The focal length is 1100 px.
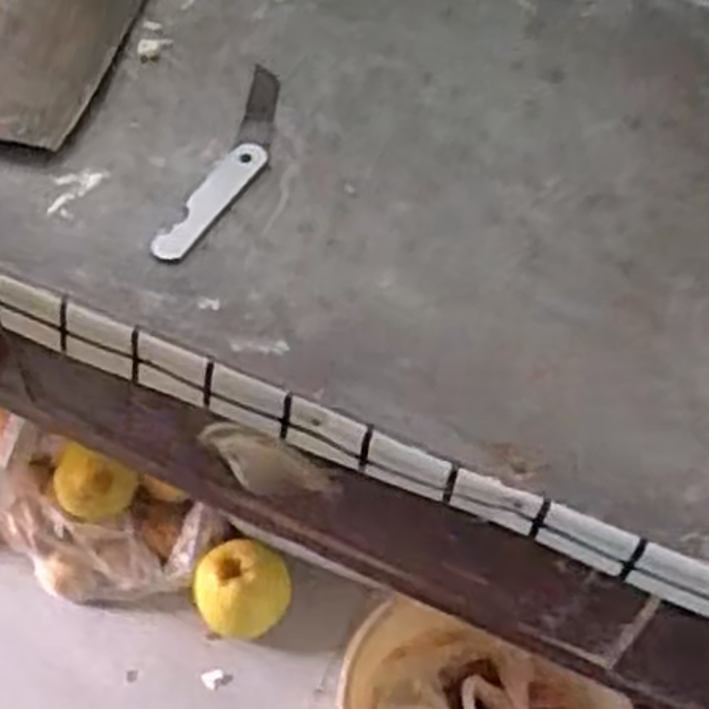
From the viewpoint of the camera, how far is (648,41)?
0.639 meters

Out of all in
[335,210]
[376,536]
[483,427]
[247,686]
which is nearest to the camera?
[483,427]

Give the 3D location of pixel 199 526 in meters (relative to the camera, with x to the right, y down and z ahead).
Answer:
(-0.181, 0.201, 1.284)

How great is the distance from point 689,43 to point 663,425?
9.54 inches

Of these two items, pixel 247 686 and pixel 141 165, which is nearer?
pixel 141 165

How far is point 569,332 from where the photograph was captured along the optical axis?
54.4cm

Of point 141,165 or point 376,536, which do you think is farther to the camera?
point 376,536

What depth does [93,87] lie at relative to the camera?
601 millimetres

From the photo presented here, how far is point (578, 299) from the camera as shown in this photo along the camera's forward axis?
0.557 m

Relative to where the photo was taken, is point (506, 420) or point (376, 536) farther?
point (376, 536)

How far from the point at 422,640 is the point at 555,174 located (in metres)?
0.654

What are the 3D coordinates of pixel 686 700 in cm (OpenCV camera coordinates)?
(17.7, 18.6, 63.0)

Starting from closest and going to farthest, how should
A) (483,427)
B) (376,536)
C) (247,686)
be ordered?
1. (483,427)
2. (376,536)
3. (247,686)

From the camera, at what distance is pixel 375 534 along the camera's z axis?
0.650 meters

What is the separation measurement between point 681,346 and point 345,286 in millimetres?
160

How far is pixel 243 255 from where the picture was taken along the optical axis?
560mm

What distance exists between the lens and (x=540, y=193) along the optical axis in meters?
0.582

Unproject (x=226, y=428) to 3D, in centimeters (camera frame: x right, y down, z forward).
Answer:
(-7.3, 4.2, 62.2)

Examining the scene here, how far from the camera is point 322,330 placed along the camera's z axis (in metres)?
0.539

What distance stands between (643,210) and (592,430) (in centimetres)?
13.8

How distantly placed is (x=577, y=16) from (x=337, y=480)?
297mm

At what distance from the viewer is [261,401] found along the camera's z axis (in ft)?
1.735

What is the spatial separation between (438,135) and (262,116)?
0.096m
